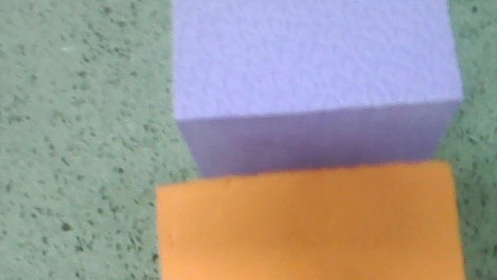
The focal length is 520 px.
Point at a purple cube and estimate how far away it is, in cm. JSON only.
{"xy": [297, 76], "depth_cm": 11.1}
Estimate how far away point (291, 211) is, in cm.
10.3
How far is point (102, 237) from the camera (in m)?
0.17
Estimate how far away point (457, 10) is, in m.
0.18
